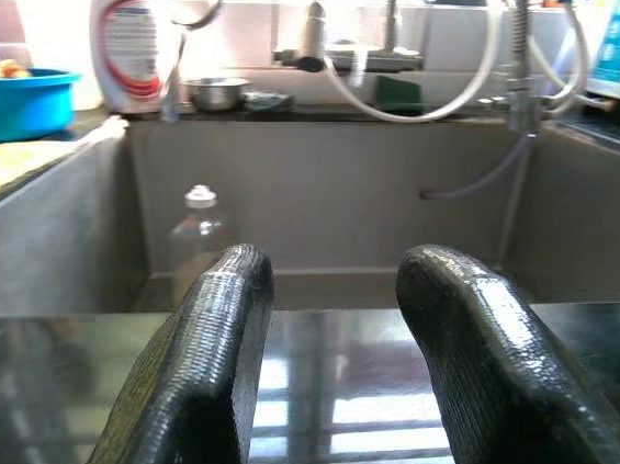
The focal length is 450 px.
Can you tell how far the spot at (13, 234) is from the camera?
11.7 inches
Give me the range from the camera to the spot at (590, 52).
22.7 inches
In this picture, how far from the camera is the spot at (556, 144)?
20.8 inches
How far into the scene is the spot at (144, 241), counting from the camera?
22.7 inches
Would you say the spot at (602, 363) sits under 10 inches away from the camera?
yep
